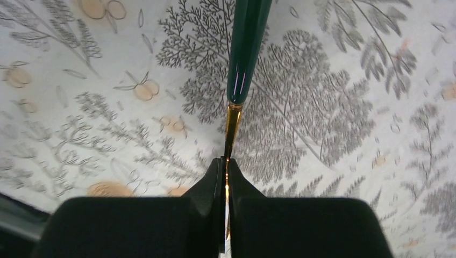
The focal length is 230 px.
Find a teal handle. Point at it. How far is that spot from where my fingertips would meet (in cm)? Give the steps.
Where the fingertips would meet: at (225, 160), depth ≈ 14.9 cm
Teal handle: at (254, 11), depth ≈ 9.5 cm
Forward = object depth - fingertip depth = 9.5 - 14.9 = -5.4 cm
Right of the fingertips ≈ 1.3 cm
Down from the fingertips ≈ -6.9 cm
Straight-line distance = √(forward² + right² + down²) = √((-5.4)² + 1.3² + (-6.9)²) = 8.9 cm
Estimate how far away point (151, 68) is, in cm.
12.8
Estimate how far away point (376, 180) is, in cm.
19.5
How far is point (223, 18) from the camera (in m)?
0.12
